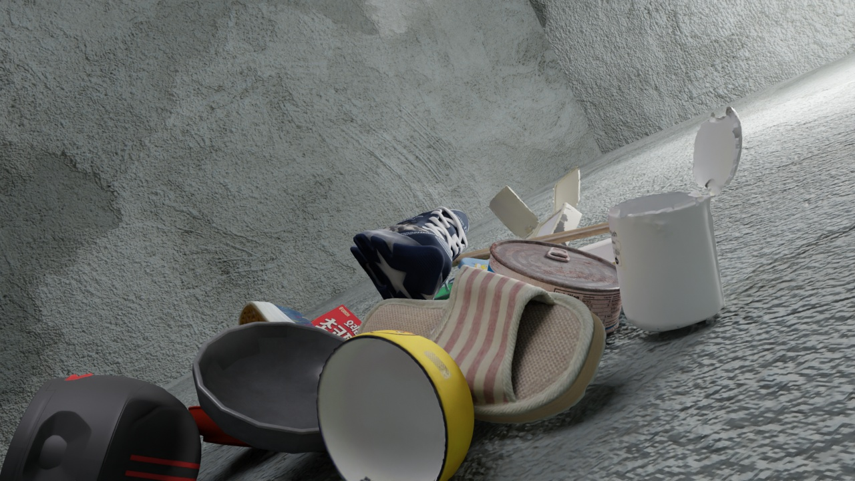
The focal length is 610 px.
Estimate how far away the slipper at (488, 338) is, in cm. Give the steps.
Edge pixels: (361, 332), (605, 332)
True size parallel to the image plane: about 20.0 cm
Size in pixels = 605 - 361 = 244 px
Distance = focal length * true size / size in pixels = 610 * 20.0 / 244 = 50.0 cm
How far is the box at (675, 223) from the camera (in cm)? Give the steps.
Edge pixels: (713, 112), (687, 326)
True size parallel to the image plane: about 17.1 cm
Size in pixels = sqrt((713 - 687)^2 + (326 - 112)^2) = 216 px
Distance = focal length * true size / size in pixels = 610 * 17.1 / 216 = 48.3 cm
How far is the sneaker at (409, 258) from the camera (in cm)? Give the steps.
Edge pixels: (351, 246), (466, 246)
True size parallel to the image plane: about 13.0 cm
Size in pixels = 466 - 351 = 115 px
Distance = focal length * true size / size in pixels = 610 * 13.0 / 115 = 69.0 cm
